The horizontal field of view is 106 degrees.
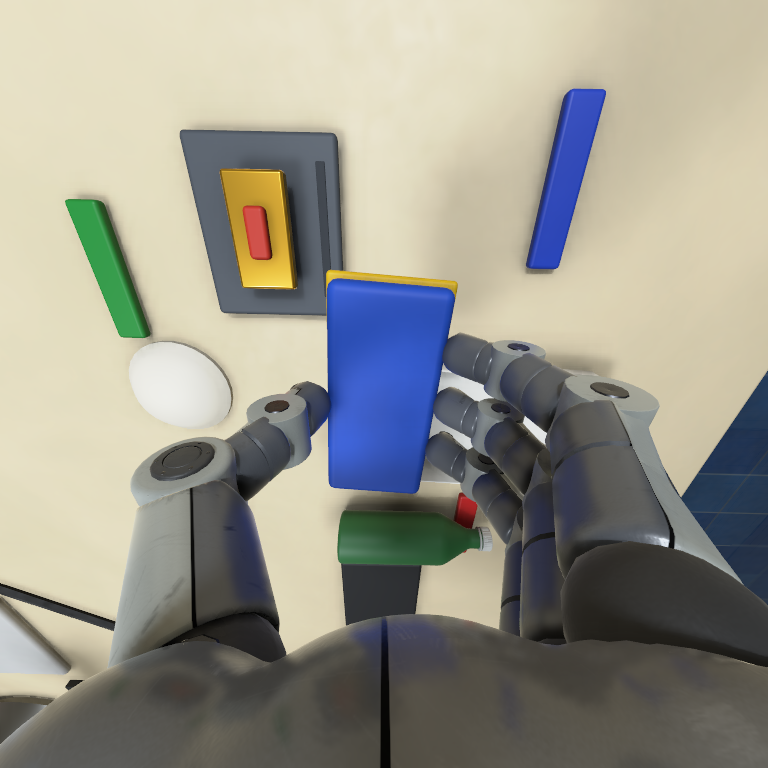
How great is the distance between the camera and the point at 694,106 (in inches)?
9.11

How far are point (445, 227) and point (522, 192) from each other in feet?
0.237

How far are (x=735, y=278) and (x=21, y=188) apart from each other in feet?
2.272

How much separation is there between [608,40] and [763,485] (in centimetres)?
255.3

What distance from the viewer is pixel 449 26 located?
21.3cm

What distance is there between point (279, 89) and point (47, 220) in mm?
255

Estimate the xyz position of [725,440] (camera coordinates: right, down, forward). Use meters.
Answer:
(1.762, 0.292, 1.477)

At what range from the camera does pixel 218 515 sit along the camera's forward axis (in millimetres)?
77

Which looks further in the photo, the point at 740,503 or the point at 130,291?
the point at 740,503

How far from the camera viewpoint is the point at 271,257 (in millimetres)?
246

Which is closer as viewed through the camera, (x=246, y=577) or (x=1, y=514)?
(x=246, y=577)

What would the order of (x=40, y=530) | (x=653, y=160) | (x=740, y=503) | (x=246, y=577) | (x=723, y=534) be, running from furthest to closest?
1. (x=723, y=534)
2. (x=740, y=503)
3. (x=40, y=530)
4. (x=653, y=160)
5. (x=246, y=577)

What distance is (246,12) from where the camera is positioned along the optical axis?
211 mm

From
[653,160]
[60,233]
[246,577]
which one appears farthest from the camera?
[60,233]

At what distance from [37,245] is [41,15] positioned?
0.178 m

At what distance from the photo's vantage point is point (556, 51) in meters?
0.218

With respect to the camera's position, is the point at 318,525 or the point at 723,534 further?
the point at 723,534

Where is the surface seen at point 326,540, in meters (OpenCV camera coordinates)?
(-0.097, 0.264, 0.483)

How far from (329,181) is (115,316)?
0.265 m

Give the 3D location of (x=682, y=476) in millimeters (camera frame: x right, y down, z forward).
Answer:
(426, 132, 408)

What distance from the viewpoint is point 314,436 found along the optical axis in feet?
1.264

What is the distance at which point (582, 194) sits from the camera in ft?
0.850

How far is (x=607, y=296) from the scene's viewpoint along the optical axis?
29.9cm
